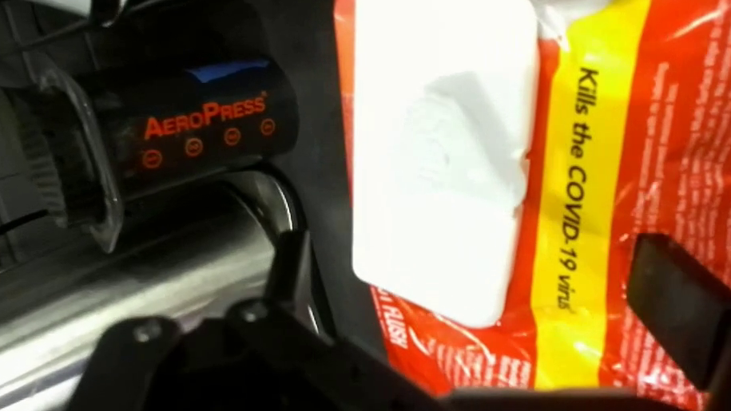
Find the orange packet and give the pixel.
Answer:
(713, 100)

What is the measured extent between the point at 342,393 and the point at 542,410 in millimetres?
32

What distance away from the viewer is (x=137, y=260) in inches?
13.68

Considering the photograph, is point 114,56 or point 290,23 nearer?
point 290,23

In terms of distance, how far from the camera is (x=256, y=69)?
1.106 ft

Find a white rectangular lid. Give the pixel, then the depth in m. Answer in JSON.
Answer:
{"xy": [442, 132], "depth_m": 0.176}

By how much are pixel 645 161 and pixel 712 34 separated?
33 millimetres

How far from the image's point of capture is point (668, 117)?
0.473ft

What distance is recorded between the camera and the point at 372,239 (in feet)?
0.73

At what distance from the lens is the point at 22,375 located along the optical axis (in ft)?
1.02

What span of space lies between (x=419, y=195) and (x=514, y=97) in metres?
0.05

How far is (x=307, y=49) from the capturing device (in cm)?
32.3

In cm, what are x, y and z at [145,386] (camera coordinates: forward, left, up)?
(9.2, 3.4, -2.8)

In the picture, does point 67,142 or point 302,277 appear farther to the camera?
point 67,142

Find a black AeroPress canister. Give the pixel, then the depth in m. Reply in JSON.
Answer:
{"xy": [194, 116], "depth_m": 0.306}

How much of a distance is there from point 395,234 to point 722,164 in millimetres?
103

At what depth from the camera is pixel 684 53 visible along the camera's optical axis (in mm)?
138

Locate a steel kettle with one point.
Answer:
[90,332]

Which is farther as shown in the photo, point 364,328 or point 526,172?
point 364,328

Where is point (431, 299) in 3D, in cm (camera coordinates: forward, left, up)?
(20.6, -2.3, -3.3)

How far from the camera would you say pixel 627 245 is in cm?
16.1
